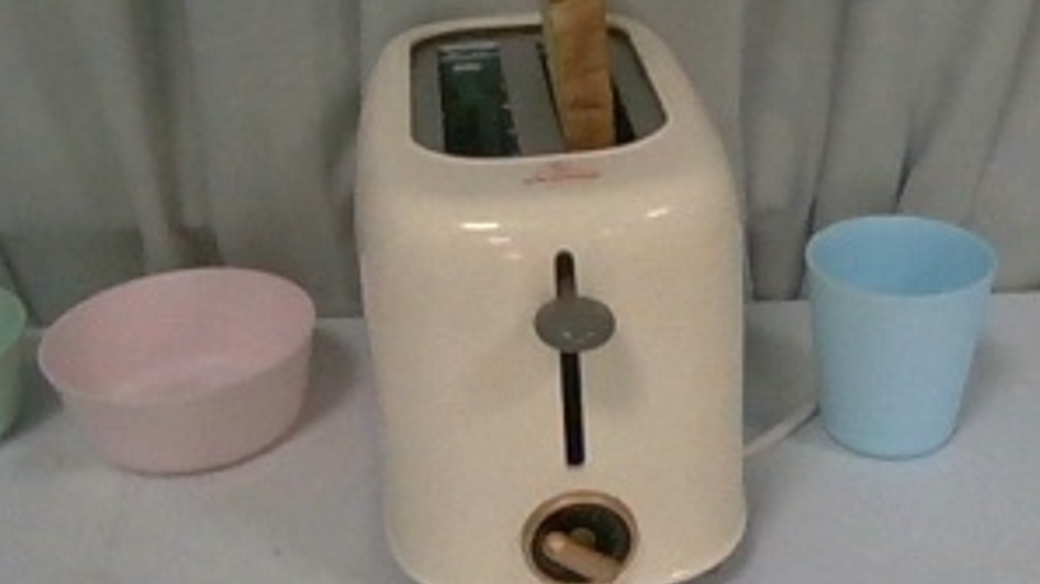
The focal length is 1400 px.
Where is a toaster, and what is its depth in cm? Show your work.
Location: (551, 295)
Edge pixels: (366, 320), (740, 299)
Size in pixels = √((740 − 366)² + (320 − 299)²) = 375 px
Real size ≈ 12.4 cm
Distance from the camera = focal length × real size / size in pixels = 1400 × 12.4 / 375 = 46.3 cm
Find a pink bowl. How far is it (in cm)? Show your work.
Location: (208, 400)
Edge pixels: (43, 372), (306, 372)
Size in pixels = 306 − 43 = 263 px
Real size ≈ 11.4 cm
Distance from the camera = focal length × real size / size in pixels = 1400 × 11.4 / 263 = 60.7 cm
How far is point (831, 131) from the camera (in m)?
0.649
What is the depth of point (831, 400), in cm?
59.1
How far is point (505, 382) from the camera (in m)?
0.445
